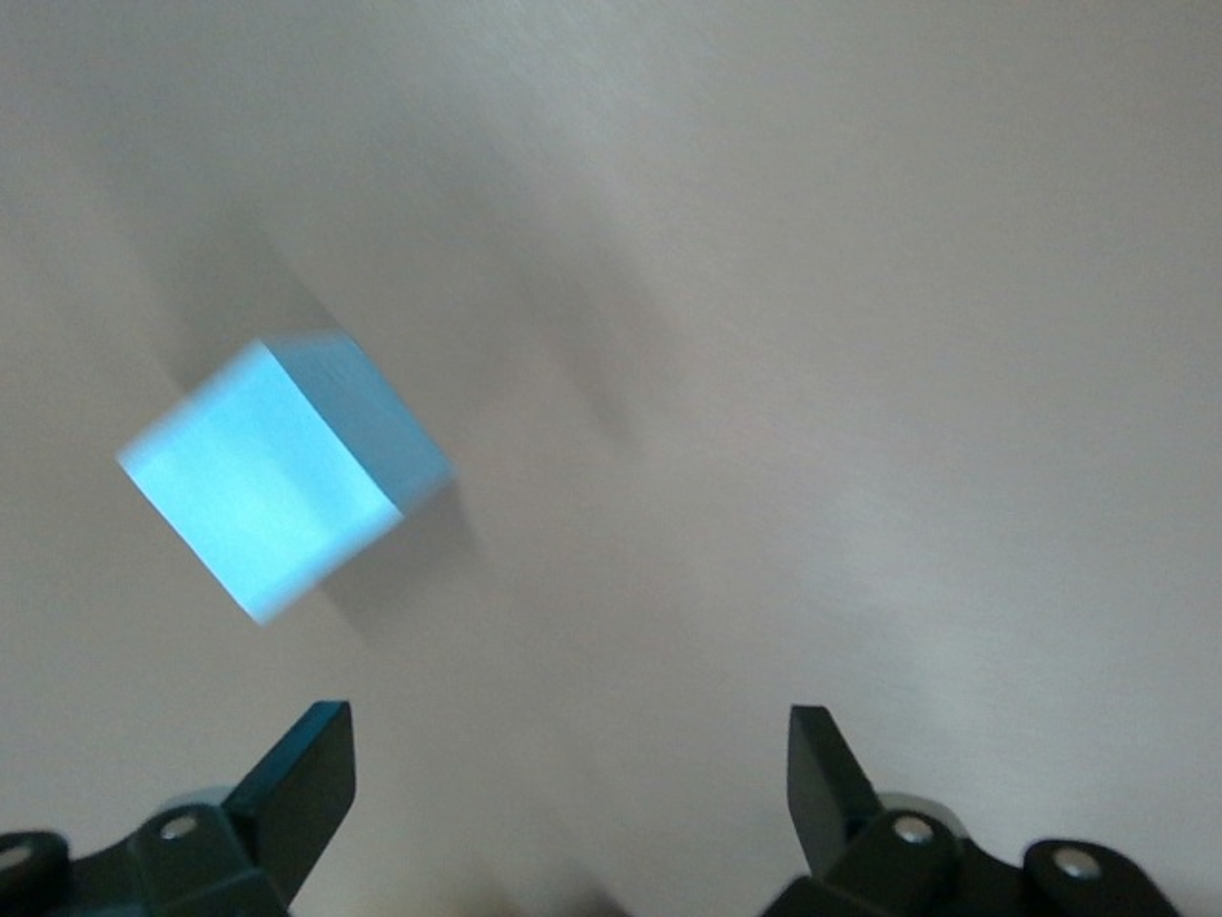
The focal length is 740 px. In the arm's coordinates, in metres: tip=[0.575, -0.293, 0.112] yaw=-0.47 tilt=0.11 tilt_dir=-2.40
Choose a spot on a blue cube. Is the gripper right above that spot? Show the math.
Blue cube: pixel (277, 478)
Going straight down, the gripper lands at: (602, 570)
Offset right in the image ~ -0.090 m
Offset up in the image ~ 0.050 m
Image right, in the arm's axes = (cos(yaw), sin(yaw)) = (cos(-0.47), sin(-0.47)) = (0.892, -0.453)
Image up, in the arm's axes = (-sin(yaw), cos(yaw)) = (0.453, 0.892)
Move = offset right * image right + offset up * image up = -0.090 * (0.892, -0.453) + 0.050 * (0.453, 0.892) = (-0.058, 0.085) m
Goal = tip + move = (0.575, -0.293) + (-0.058, 0.085) = (0.517, -0.208) m
Length of the move = sqrt((-0.058)**2 + 0.085**2) = 0.103 m
Lined up (within 0.02 m)? 0.103 >= 0.02, so no
